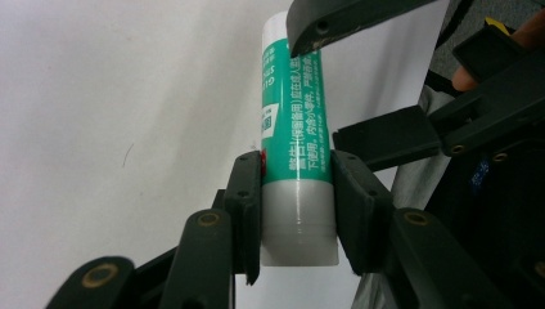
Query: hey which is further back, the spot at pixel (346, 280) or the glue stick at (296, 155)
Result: spot at pixel (346, 280)
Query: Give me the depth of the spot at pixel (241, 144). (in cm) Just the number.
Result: 17.1
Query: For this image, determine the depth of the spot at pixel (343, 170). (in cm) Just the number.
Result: 8.0
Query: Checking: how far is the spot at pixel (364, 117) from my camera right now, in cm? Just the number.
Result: 18.4
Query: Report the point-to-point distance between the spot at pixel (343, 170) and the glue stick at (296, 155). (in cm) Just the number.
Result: 1.5
